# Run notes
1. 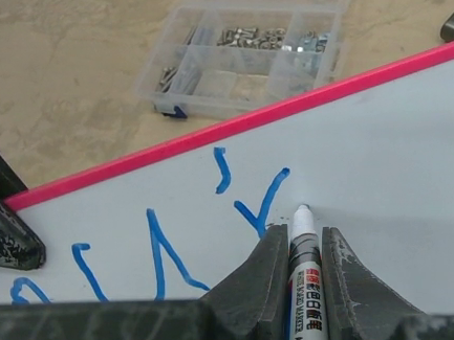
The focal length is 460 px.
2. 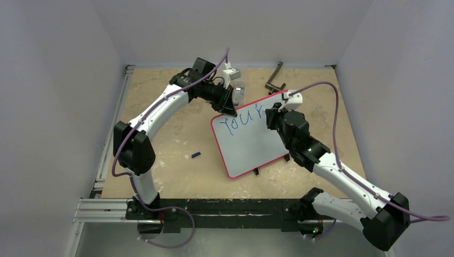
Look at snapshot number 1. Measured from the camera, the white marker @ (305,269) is 11.7 centimeters away.
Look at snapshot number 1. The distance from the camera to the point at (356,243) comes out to 18.5 centimeters.
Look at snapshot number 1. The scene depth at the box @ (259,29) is 51.2 centimeters.
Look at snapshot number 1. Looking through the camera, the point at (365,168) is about 17.8 centimeters away.
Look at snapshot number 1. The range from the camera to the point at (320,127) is 17.9 centimeters.
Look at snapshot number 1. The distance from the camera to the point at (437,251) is 17.7 centimeters.
